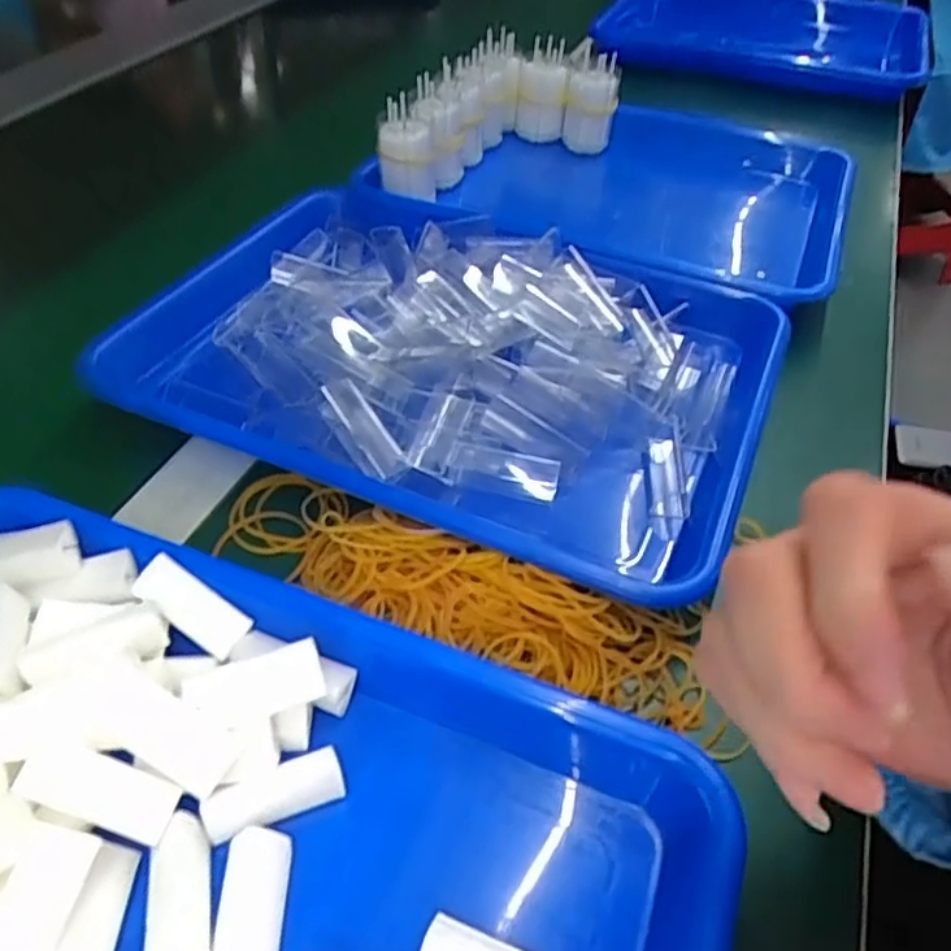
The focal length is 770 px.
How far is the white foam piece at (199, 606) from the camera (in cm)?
29.2
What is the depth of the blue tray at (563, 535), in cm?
42.7
